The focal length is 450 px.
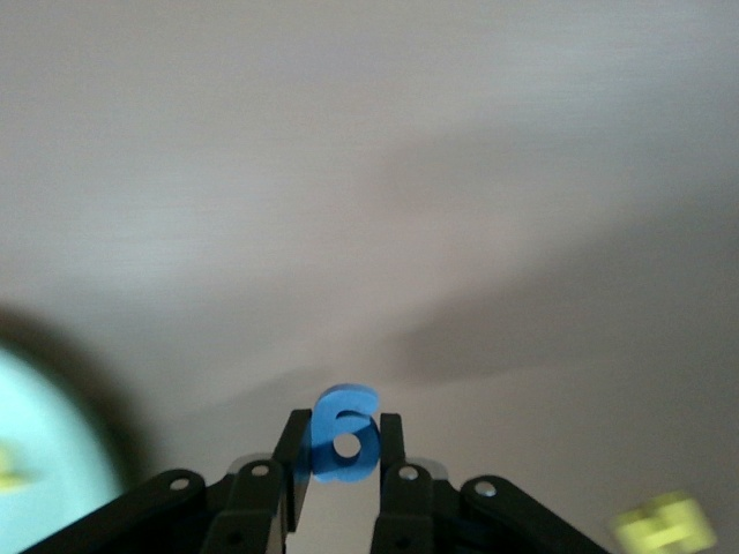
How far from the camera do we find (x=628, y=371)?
21.6cm

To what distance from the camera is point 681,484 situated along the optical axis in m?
0.23

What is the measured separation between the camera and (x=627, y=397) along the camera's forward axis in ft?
0.72

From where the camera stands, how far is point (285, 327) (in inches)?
8.48

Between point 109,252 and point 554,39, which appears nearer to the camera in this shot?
point 554,39

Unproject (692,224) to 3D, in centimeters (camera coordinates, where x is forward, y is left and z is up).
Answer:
(20.1, -14.5, 2.6)

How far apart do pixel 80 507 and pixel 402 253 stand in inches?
8.31

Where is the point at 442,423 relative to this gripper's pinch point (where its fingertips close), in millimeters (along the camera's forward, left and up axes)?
(60, -45, -8)

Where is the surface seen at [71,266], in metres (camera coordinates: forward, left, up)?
(0.212, 0.144, 0.008)

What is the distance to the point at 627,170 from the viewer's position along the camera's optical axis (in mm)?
197

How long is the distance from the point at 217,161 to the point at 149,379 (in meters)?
0.11

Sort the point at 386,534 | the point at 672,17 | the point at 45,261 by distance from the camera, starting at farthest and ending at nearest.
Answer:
the point at 45,261
the point at 672,17
the point at 386,534

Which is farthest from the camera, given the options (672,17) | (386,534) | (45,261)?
(45,261)

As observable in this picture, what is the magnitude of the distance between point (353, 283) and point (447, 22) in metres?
0.12

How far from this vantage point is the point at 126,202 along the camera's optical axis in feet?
0.67

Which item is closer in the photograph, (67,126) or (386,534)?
(386,534)

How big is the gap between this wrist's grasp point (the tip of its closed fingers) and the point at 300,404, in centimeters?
6.5

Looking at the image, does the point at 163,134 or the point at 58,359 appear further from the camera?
the point at 58,359

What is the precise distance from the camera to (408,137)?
7.74 inches

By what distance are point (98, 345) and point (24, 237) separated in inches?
2.40

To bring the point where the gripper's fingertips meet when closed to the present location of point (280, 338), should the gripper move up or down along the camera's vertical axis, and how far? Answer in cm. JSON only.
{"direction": "up", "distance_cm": 3.5}

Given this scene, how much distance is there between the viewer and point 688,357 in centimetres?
21.4

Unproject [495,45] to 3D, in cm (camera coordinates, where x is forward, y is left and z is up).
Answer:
(18.8, -5.2, 10.0)

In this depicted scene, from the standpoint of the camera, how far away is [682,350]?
0.21 m

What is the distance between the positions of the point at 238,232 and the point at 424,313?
0.310 ft

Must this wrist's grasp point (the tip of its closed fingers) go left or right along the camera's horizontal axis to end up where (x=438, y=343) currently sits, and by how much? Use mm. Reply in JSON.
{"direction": "right", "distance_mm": 42}

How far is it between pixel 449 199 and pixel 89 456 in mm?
199
